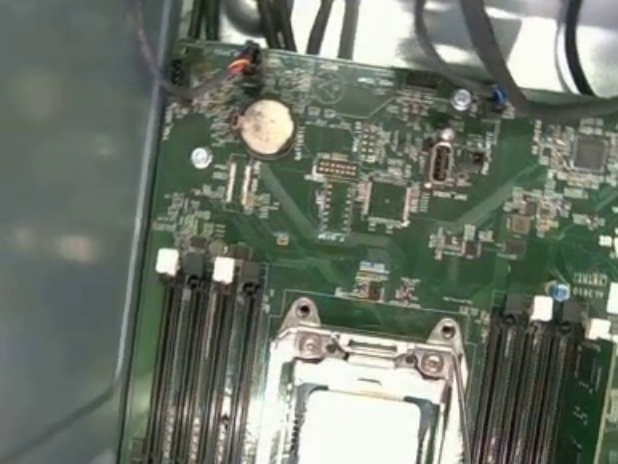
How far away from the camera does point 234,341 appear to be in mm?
244

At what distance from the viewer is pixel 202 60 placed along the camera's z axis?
0.813 feet

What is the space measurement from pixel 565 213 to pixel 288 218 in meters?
0.107

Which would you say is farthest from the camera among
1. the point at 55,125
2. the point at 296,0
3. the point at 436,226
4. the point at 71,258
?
the point at 296,0

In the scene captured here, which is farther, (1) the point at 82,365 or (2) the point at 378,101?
(2) the point at 378,101

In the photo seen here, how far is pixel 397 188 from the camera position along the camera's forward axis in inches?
9.59

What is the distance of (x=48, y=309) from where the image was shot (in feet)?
0.580

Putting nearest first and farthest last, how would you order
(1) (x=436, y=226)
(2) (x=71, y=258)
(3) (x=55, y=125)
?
(3) (x=55, y=125) → (2) (x=71, y=258) → (1) (x=436, y=226)

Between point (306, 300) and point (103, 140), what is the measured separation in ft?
0.307

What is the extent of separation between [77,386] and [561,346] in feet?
0.570

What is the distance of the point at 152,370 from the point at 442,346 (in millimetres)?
113

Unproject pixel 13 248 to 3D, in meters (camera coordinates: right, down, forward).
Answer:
(-0.070, 0.004, 0.153)

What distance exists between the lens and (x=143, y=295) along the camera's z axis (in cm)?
24.8

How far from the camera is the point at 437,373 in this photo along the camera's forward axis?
237mm

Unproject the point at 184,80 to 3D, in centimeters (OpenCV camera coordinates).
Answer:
(-4.6, -5.6, 24.3)

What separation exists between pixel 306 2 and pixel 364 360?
0.478 ft

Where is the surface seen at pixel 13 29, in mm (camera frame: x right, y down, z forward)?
(-62, -42, 138)

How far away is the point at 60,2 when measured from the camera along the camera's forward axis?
0.158 meters

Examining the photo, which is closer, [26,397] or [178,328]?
[26,397]

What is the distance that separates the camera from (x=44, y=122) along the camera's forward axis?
0.521 feet

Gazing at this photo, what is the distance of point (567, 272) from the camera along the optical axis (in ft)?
0.786
